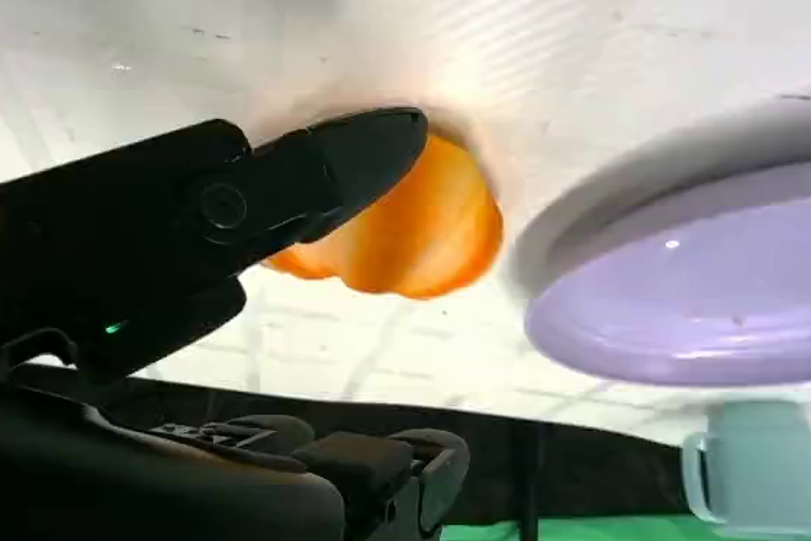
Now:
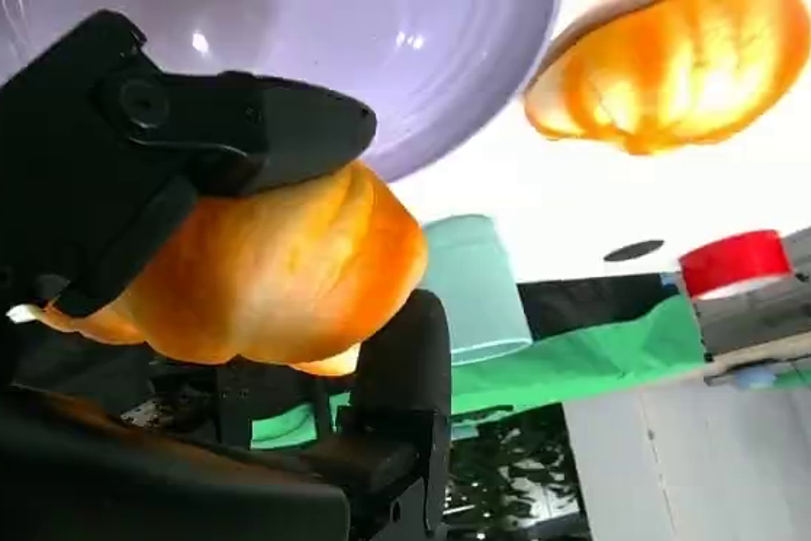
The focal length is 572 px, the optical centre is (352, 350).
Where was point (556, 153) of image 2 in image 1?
out of view
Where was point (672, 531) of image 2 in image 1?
out of view
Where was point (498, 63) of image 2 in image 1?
out of view
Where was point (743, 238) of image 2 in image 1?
out of view
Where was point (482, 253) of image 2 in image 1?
[789, 440]
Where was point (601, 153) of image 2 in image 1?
out of view
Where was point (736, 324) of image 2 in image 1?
out of view
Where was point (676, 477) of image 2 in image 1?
out of view
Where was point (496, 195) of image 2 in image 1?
out of view
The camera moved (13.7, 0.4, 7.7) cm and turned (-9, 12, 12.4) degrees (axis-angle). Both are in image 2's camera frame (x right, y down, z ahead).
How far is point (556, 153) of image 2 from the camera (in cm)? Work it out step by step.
Same point in image 1: out of view, so can't triangulate
Depth ≈ 32.9 cm
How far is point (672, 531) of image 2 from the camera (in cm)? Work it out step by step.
Same point in image 1: out of view, so can't triangulate
Depth ≈ 221.8 cm
